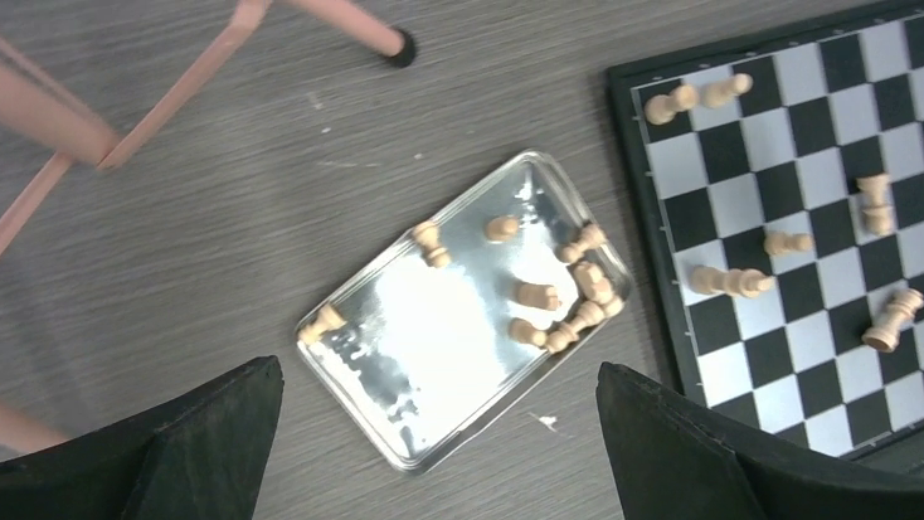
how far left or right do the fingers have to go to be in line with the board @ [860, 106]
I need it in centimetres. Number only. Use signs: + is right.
+29.1
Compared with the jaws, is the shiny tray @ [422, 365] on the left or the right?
left
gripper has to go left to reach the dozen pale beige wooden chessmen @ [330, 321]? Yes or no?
Yes
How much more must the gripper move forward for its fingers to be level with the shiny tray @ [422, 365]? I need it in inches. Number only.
4.2
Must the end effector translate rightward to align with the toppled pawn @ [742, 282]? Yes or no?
Yes
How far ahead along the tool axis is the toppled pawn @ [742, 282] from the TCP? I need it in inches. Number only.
5.0
